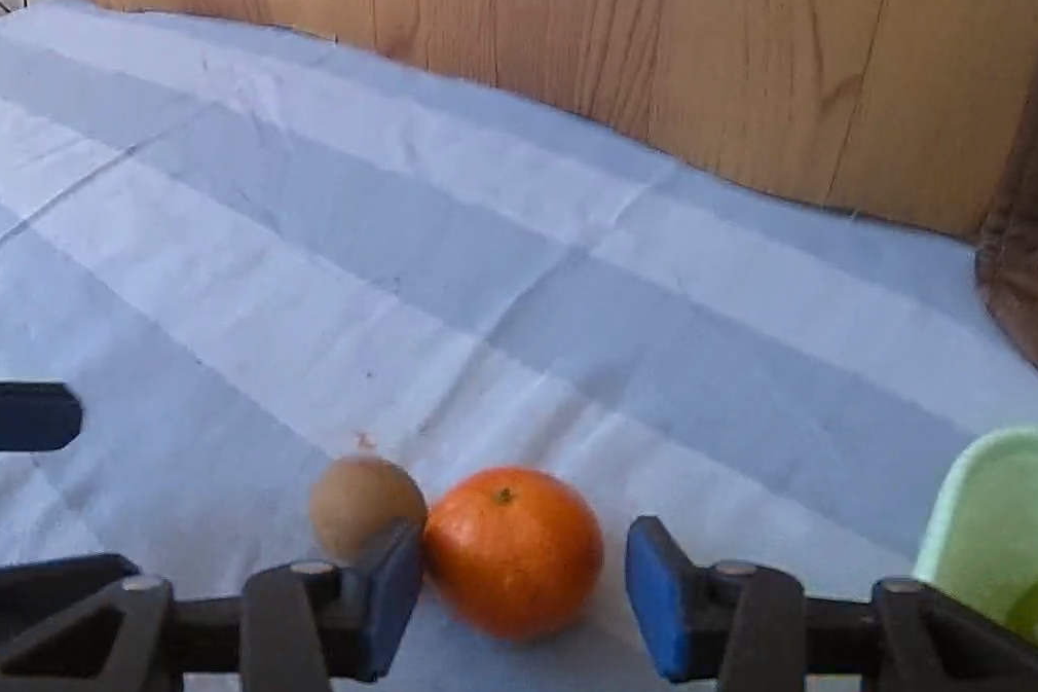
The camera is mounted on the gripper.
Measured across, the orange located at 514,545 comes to 3.3 cm.
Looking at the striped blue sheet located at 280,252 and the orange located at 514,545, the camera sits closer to the orange.
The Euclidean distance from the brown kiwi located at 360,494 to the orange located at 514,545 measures 3.8 cm.
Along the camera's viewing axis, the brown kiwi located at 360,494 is 15.7 cm out.
